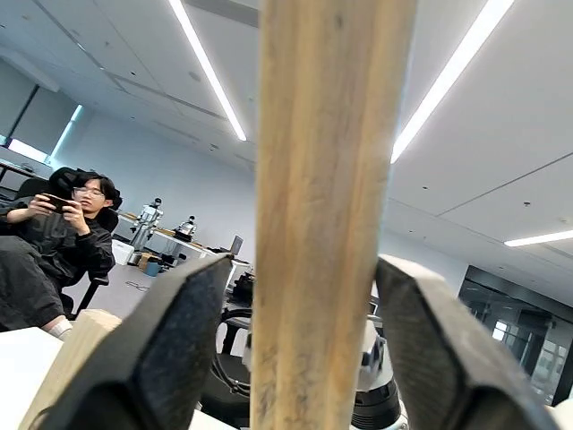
What's the distance to the point at (312, 299) from the camera position in centimeters?
9 cm

How far away from the viewer does the standing leg near (318, 179) sit in centimeters?
8 cm

Looking at this photo, is the point at (310, 379) or the point at (80, 192) farther from where the picture was taken?
the point at (80, 192)

What is the distance between the camera and the point at (311, 71) in centimeters?
6 cm

i need the depth for the point at (319, 50)
Give it in centimeters.
6 cm

Tell me the distance between the camera and the point at (207, 272). Give it in centimeters.
8 cm

i need the depth for the point at (209, 287)
Give it in centimeters.
8 cm

